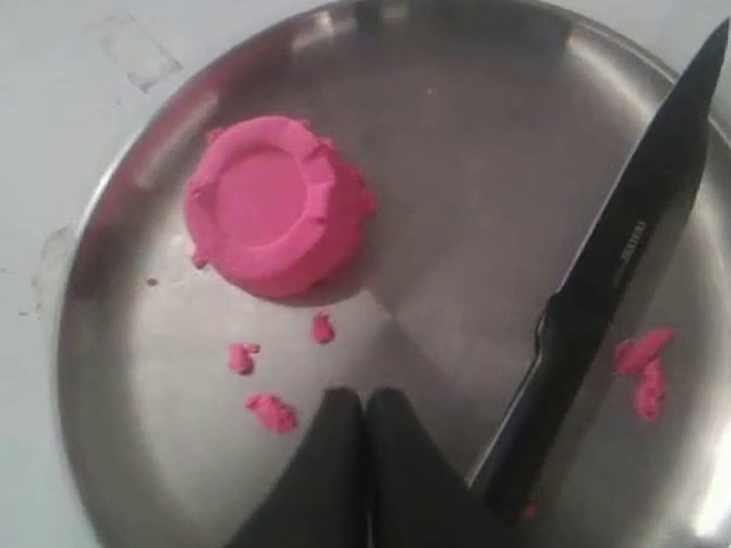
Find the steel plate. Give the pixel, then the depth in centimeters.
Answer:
(467, 130), 28 cm
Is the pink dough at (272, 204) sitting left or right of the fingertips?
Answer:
left
